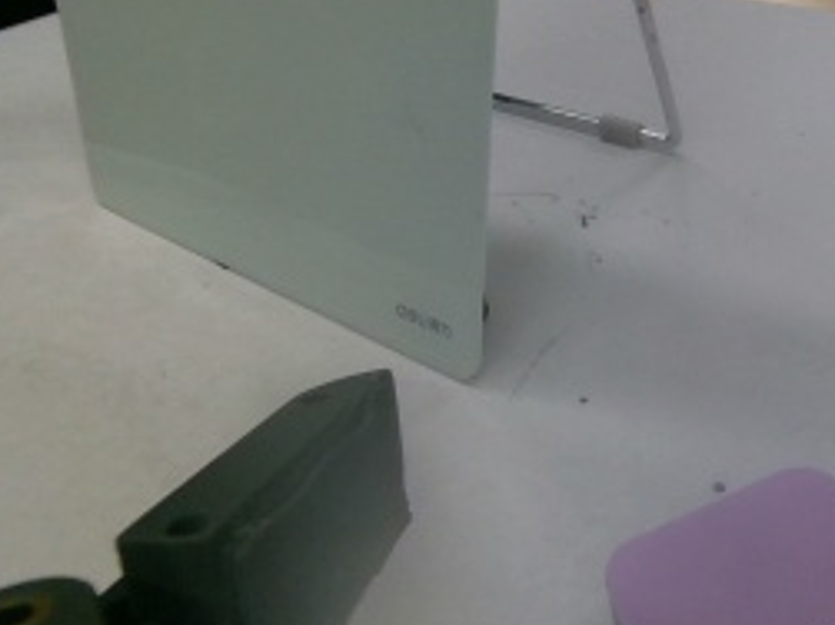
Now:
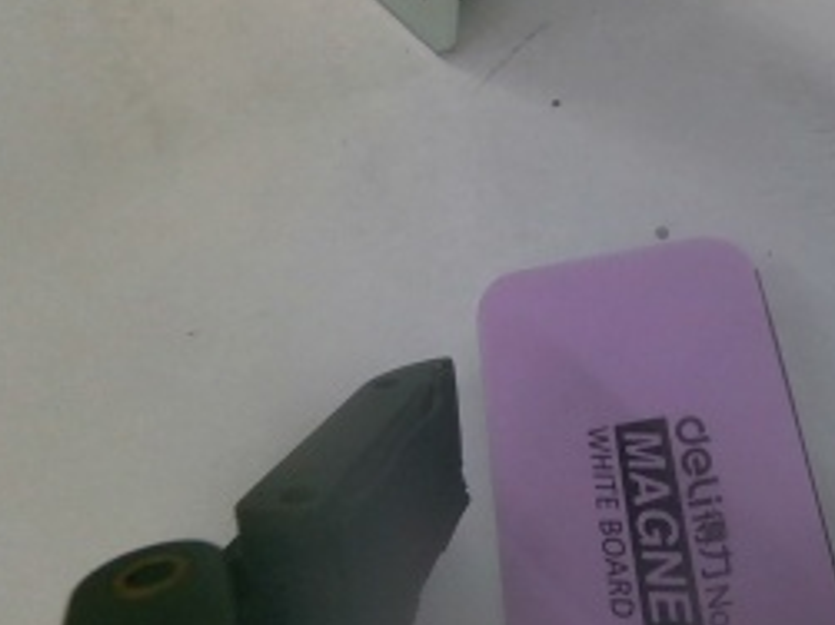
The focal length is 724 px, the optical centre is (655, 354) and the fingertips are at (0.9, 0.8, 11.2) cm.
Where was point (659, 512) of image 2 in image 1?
out of view
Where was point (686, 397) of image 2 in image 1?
[833, 613]
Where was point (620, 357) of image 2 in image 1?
[758, 593]
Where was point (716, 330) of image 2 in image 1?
[833, 545]
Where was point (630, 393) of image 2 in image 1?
out of view
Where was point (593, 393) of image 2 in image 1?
out of view
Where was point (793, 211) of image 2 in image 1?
[824, 441]
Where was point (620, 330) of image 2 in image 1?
[748, 568]
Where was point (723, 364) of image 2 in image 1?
out of view
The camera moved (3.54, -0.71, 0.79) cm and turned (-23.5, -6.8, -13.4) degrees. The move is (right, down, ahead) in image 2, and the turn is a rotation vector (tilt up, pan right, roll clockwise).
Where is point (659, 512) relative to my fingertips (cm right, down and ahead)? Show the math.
Match in image 1: out of view, so can't triangulate
Depth: about 11.3 cm
Right of the camera = (x - centre x) * depth / focal length = (659 - 655) * 11.3 / 724 = 0.1 cm
Down from the camera = (y - centre y) * depth / focal length = (512 - 354) * 11.3 / 724 = 2.5 cm
Offset = (right, down, depth) - fingertips = (0.1, 2.5, 11.3) - (0.9, 0.8, 11.2) = (-0.8, 1.7, 0.1) cm
Between the fingers? maybe
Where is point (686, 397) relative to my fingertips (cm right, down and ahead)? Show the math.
Match in image 1: (833, 613)
Lens distortion: small
With the camera's turn undone = (833, 613) rotated by (23.5, 6.8, 13.4) degrees = (882, 353)
Shift in x = 882 - 686 = 196 px
Pixels from centre = 882 - 655 = 227 px
Depth = (focal length * move right - pixels from centre * move ahead) / shift = (724 * 3.54 - 227 * 0.79) / 196 = (2562.96 - 179.33) / 196 = 2383.63 / 196 = 12.2 cm
Right of the camera = (x - centre x) * depth / focal length = (686 - 655) * 12.2 / 724 = 0.5 cm
Down from the camera = (y - centre y) * depth / focal length = (397 - 354) * 12.2 / 724 = 0.7 cm
Offset = (right, down, depth) - fingertips = (0.5, 0.7, 12.2) - (0.9, 0.8, 11.2) = (-0.4, -0.1, 1.0) cm
Between the fingers? maybe
